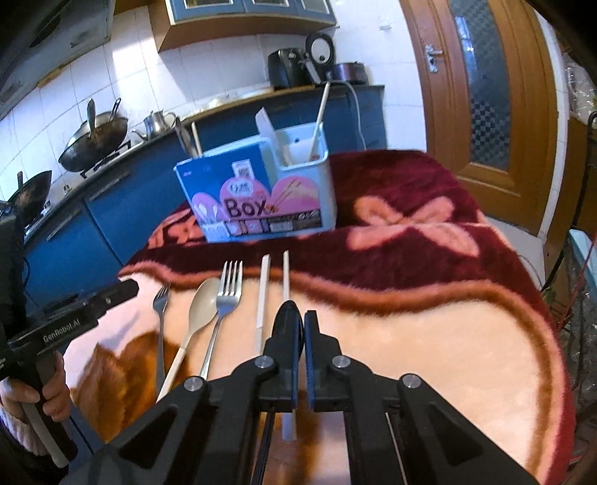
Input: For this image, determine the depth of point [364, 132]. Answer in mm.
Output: The camera is 1151 millimeters from point [364, 132].
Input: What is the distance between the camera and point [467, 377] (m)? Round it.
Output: Around 0.10 meters.
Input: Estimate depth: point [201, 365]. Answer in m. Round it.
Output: Looks like 0.16 meters.
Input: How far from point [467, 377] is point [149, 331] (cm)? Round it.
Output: Somewhere around 28 centimeters.
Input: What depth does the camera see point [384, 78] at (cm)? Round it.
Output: It's roughly 104 centimeters from the lens.
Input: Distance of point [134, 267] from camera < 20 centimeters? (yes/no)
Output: No.
